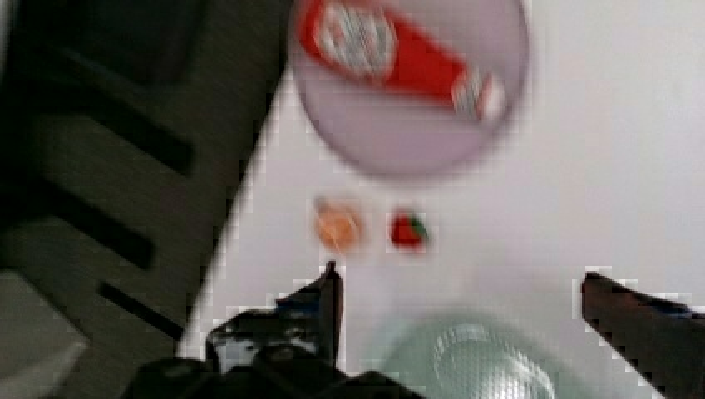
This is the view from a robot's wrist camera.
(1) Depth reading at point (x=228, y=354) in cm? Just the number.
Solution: 10.5
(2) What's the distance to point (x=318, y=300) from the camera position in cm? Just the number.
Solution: 13.2
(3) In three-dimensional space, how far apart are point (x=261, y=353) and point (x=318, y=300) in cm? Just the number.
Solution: 2.8
